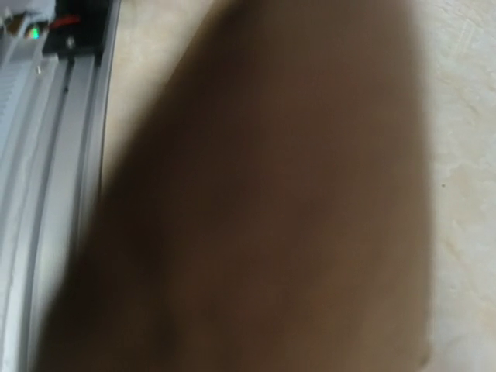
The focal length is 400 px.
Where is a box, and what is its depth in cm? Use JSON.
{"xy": [263, 210], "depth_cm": 28.0}
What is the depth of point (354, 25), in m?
0.42
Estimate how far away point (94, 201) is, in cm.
28.4
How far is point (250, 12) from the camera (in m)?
0.42
